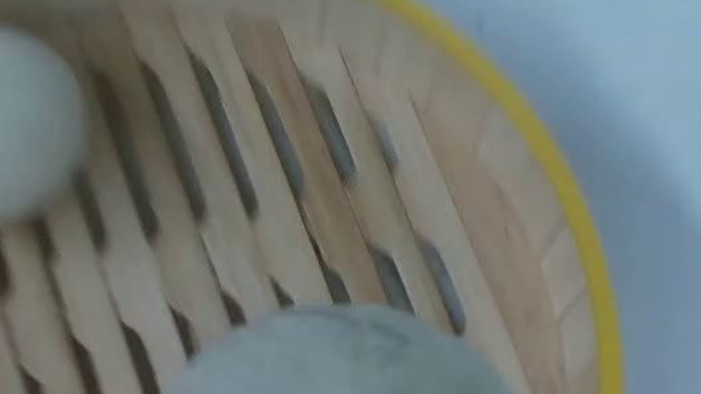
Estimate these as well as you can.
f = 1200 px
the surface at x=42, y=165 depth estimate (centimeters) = 30.4
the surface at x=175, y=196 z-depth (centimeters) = 33.5
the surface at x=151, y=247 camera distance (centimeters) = 33.0
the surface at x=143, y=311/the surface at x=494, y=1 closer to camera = surface at x=143, y=311
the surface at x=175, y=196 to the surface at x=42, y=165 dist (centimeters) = 4.3
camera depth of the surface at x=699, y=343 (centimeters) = 37.4
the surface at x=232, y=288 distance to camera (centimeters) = 32.6
